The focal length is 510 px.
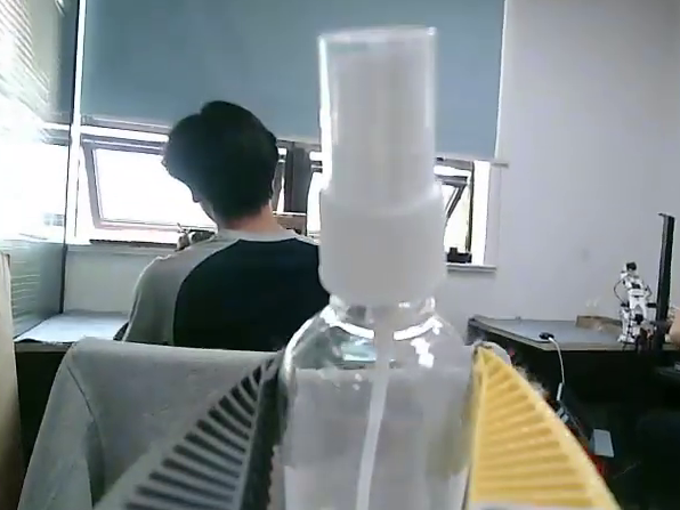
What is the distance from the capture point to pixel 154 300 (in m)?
0.950

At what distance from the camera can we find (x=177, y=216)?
2489 mm

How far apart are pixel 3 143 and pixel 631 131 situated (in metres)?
3.151

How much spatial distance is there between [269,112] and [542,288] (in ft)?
5.996

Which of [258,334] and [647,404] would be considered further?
[647,404]

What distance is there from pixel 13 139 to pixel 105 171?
0.652m

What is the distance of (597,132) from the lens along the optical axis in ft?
9.911

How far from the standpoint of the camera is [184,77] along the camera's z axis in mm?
2419

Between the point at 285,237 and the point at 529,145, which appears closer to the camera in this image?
the point at 285,237

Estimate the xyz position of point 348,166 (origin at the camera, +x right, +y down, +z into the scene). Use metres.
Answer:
(0.002, -0.016, 0.091)

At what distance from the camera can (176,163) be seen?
1.045m

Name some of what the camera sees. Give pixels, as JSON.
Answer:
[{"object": "clear bottle", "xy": [367, 436]}]

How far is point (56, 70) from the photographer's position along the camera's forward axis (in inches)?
87.36

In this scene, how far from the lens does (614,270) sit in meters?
3.024

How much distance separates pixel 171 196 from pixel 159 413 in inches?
83.68

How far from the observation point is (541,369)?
2.259 metres

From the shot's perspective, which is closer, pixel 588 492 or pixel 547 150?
pixel 588 492

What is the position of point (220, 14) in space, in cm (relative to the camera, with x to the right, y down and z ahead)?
(-55.5, -112.1, 242.5)
